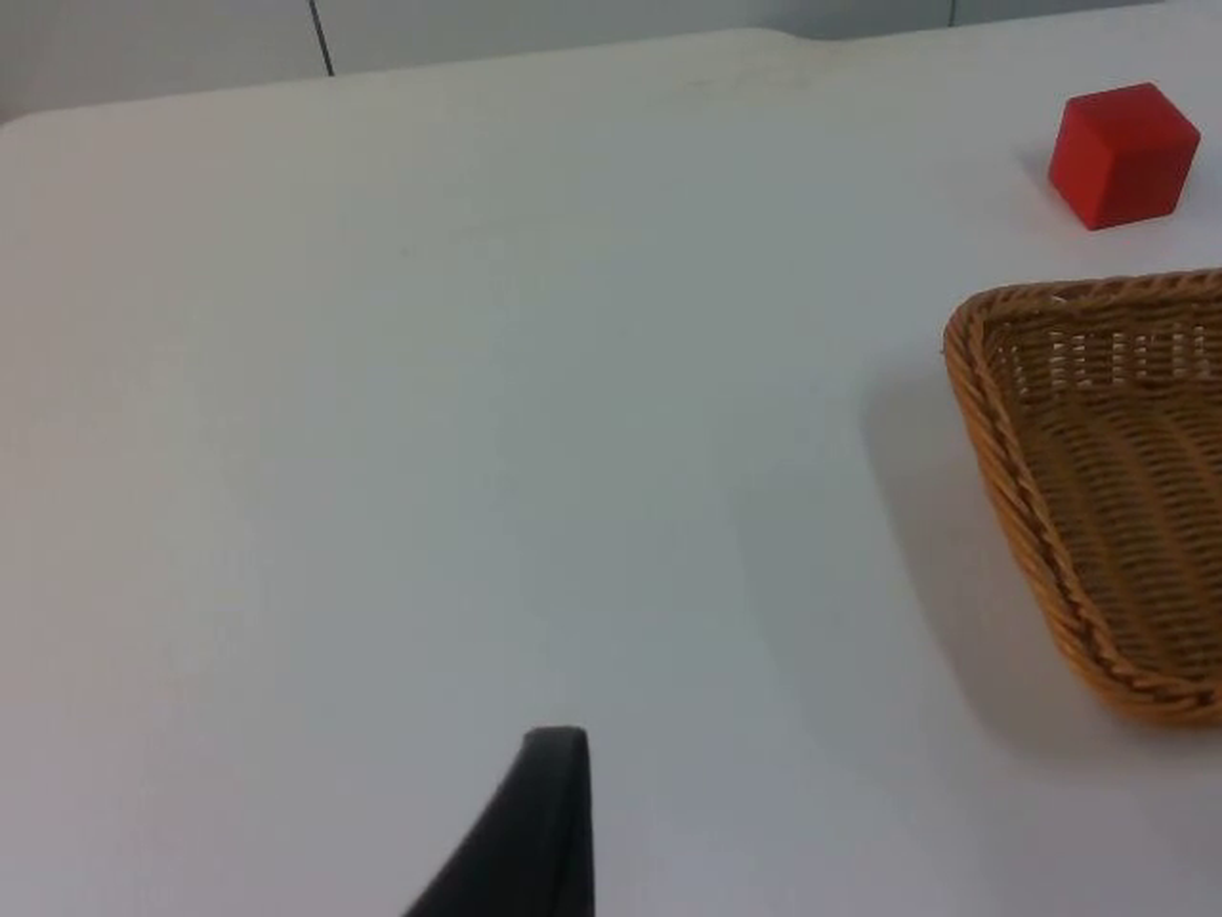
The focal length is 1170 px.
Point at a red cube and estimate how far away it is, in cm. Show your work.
Pixel: (1127, 144)
Endpoints: (1111, 90), (1137, 221)
Span in pixels = sqrt((1137 - 1111)^2 + (221 - 90)^2) = 134 px
Physical span: about 6.9 cm
Distance from the camera = focal length * physical span / span in pixels = 1170 * 6.9 / 134 = 60.2 cm
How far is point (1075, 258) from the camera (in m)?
0.597
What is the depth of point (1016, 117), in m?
0.680
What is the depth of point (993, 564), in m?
0.477
